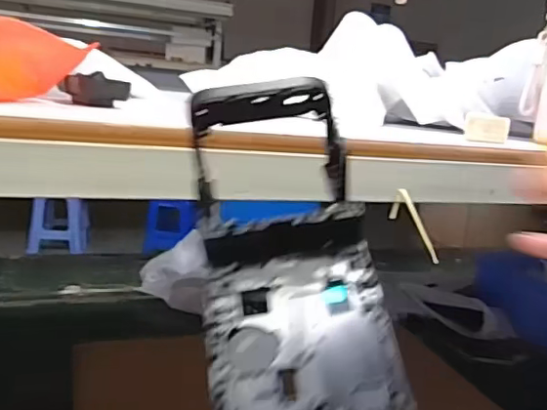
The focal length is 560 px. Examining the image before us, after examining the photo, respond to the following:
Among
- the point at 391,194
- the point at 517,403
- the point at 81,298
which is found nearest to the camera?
the point at 391,194

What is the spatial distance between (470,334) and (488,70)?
2.181ft

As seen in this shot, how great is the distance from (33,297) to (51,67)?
2.879ft

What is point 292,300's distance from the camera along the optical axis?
0.248 m

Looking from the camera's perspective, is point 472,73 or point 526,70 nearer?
point 526,70

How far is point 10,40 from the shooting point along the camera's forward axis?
0.496m

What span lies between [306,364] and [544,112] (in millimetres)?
597

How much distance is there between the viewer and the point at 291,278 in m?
0.255

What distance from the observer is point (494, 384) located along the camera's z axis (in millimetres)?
1207

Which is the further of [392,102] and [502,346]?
[502,346]

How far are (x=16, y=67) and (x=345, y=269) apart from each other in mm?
399

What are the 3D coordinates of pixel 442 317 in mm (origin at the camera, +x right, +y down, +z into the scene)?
(397, 264, 1298)

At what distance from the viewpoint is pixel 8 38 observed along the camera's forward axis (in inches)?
19.47

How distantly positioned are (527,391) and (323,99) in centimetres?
108.8

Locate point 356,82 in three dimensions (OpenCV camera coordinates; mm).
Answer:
(118, -175, 797)

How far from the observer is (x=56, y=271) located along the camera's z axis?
4.673 ft

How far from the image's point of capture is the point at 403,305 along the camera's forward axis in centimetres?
135.2

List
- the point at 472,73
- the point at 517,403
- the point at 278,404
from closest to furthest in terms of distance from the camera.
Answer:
the point at 278,404 < the point at 472,73 < the point at 517,403

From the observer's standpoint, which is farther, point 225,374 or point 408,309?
point 408,309

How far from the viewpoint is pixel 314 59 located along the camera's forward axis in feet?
2.825

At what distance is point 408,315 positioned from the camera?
134.5 centimetres

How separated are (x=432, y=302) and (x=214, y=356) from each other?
1.173 m

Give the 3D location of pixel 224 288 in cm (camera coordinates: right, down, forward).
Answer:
(-2.2, 3.8, 25.6)
